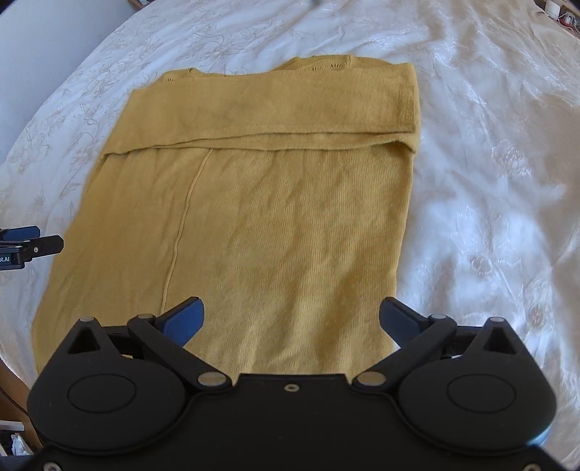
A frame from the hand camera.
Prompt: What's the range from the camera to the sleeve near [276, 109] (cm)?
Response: 26.3 cm

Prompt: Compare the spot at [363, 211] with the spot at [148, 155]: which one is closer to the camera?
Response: the spot at [363, 211]

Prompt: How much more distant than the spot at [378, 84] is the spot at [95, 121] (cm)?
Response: 9.7 cm

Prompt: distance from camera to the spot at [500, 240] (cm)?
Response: 17.7 cm

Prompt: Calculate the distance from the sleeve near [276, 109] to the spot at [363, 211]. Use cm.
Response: 14.8 cm

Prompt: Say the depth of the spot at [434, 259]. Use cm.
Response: 17.8 cm

